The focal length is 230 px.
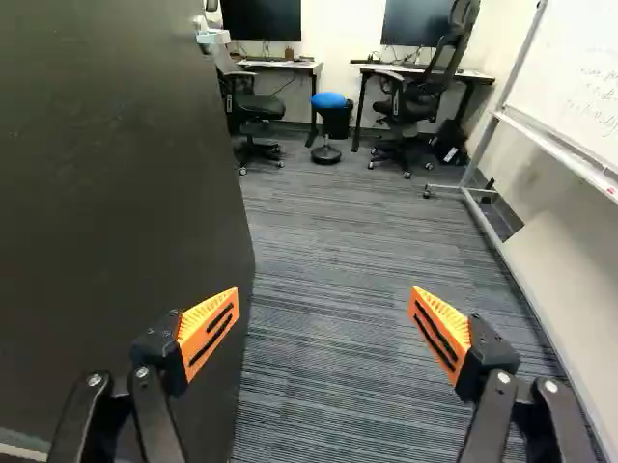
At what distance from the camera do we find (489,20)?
2149 millimetres

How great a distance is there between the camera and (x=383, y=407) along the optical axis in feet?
2.767

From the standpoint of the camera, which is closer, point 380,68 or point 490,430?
point 490,430

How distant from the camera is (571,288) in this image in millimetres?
962

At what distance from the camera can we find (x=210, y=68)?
684 mm

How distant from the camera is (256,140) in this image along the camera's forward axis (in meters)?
2.780

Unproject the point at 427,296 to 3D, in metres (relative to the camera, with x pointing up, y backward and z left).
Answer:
(-0.038, -0.158, -0.076)

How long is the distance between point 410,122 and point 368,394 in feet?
7.019

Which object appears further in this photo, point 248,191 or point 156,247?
point 248,191

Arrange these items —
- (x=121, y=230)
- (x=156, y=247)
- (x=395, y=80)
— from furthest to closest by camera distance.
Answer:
(x=395, y=80), (x=156, y=247), (x=121, y=230)

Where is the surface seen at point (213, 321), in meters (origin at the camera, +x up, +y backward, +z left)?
(-0.054, -0.154, 0.070)

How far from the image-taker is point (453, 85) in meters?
2.475

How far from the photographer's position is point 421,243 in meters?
1.504

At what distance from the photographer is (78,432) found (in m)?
0.078

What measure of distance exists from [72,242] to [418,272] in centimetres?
138.9

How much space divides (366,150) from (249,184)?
1428mm

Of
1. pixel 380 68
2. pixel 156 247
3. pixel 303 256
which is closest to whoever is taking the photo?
pixel 156 247

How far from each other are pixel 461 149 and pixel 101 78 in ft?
9.453

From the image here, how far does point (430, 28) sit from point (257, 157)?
206.4 cm

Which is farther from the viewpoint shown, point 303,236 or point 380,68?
point 380,68

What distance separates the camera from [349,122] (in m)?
2.864

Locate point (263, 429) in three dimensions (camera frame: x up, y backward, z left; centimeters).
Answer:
(-65.6, -78.7, 18.9)

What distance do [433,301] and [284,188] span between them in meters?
1.926
